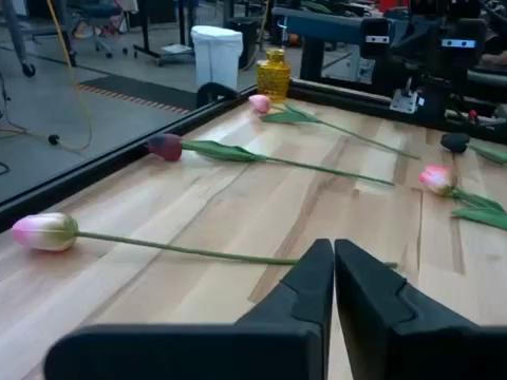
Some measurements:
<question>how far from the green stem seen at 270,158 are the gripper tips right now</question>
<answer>38.1 cm.</answer>
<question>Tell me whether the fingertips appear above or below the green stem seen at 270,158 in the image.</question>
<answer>Below.</answer>
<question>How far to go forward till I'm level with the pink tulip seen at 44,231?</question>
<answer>14.7 cm.</answer>
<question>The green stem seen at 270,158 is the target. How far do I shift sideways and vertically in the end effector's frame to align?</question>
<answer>Left: 5.7 cm, down: 6.3 cm.</answer>
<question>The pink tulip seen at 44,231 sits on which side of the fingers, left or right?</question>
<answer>Left.</answer>
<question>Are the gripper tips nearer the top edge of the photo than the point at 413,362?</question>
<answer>Yes.</answer>
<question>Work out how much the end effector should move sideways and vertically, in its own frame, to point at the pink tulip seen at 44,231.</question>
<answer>Left: 21.8 cm, down: 6.6 cm.</answer>
